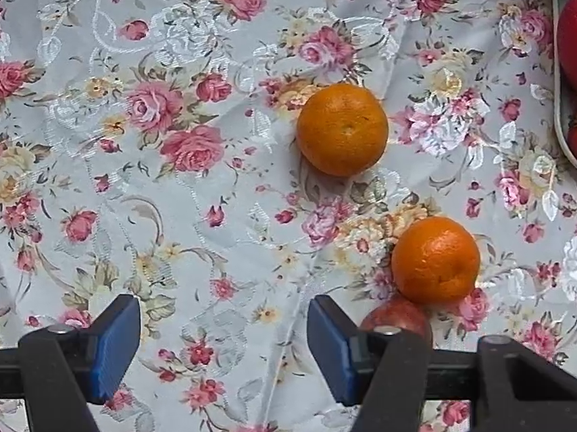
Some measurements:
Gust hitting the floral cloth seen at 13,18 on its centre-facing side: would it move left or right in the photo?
left

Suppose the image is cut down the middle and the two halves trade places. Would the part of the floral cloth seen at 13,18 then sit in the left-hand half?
no

